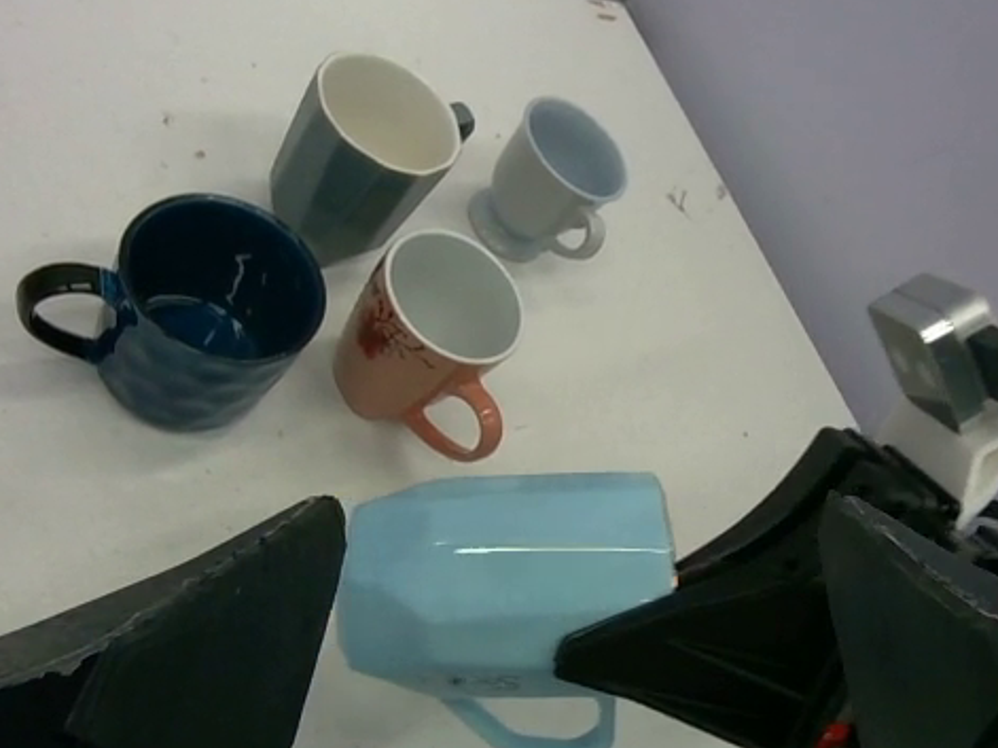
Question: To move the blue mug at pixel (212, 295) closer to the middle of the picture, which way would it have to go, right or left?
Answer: Right.

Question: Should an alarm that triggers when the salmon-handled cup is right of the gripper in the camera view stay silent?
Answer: Yes.

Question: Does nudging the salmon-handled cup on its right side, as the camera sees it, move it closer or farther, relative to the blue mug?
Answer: Closer.

